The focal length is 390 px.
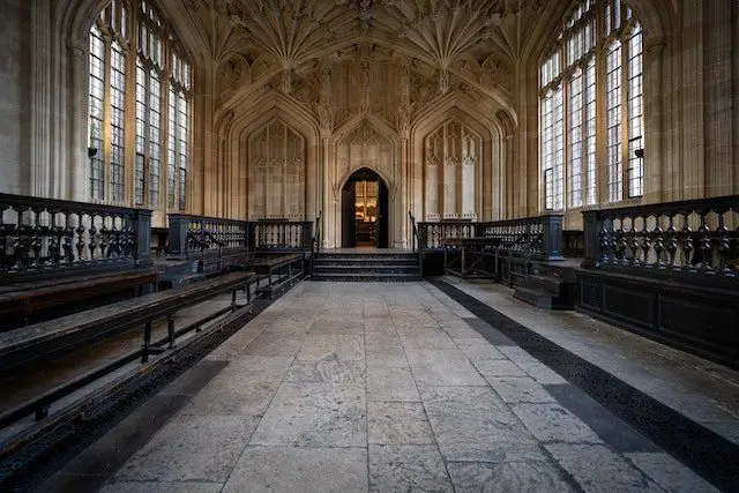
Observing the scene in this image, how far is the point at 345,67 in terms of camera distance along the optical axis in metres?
16.9

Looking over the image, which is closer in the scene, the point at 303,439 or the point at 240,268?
the point at 303,439

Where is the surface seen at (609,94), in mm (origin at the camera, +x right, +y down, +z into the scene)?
(6317, -4019, 10391)

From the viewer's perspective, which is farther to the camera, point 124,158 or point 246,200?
point 246,200

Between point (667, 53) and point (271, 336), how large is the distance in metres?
9.53

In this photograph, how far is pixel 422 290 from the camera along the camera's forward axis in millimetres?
8750

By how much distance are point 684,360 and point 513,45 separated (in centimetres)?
1401

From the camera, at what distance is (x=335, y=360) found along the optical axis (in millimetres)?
3615

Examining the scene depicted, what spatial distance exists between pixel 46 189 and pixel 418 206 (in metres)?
12.3

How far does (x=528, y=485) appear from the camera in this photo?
180cm

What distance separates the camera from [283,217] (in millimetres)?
17000

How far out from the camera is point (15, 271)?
4180mm

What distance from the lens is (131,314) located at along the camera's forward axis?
8.77 ft

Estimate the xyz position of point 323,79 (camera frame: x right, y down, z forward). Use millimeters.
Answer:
(-1897, -6963, 16391)

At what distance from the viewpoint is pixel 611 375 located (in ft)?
10.6

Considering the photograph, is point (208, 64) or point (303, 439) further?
point (208, 64)

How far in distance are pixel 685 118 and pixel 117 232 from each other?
33.9ft

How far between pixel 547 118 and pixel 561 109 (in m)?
1.04

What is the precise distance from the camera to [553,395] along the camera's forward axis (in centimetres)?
282

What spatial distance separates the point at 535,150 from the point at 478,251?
4888mm

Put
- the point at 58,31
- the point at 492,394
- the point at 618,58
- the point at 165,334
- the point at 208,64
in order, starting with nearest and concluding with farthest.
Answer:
the point at 492,394 → the point at 165,334 → the point at 58,31 → the point at 618,58 → the point at 208,64

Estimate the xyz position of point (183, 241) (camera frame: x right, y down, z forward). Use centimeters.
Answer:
(-380, -9, 804)

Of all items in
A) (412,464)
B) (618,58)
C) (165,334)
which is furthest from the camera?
(618,58)
